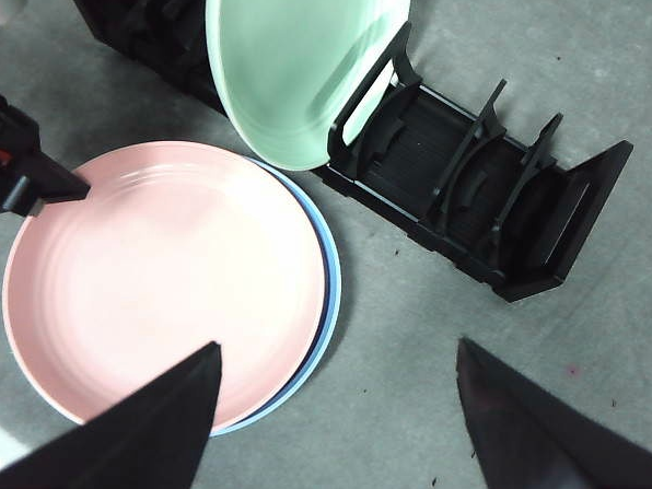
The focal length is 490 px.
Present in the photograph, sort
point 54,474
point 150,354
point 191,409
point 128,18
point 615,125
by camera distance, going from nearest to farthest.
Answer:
point 54,474, point 191,409, point 150,354, point 128,18, point 615,125

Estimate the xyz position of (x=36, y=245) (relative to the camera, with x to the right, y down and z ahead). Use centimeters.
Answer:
(-19.7, 0.1, 34.3)

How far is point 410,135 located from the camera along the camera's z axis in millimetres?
407

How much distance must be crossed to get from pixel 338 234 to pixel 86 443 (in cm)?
31.5

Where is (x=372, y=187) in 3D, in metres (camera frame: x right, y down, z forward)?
(0.037, -0.045, 0.390)

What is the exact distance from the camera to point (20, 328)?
32.6 centimetres

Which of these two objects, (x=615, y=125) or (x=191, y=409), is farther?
(x=615, y=125)

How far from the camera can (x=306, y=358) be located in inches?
13.50

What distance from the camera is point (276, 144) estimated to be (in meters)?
0.338

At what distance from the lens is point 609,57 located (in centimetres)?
44.8

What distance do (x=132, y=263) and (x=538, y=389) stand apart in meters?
0.329

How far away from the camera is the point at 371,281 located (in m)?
0.379

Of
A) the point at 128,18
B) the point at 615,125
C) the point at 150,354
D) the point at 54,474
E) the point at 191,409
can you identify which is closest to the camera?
the point at 54,474

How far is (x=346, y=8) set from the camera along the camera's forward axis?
363 mm

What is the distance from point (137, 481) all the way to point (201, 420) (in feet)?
0.083

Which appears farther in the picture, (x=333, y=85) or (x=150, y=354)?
(x=333, y=85)

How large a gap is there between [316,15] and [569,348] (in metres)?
0.308

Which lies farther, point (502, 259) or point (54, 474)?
point (502, 259)

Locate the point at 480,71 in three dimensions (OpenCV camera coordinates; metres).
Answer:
(0.137, -0.154, 0.434)

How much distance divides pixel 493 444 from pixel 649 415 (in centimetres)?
35.1

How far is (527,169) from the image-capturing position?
13.00 inches

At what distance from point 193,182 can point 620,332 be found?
0.351 meters

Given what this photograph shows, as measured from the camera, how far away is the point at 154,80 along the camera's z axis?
0.409 m
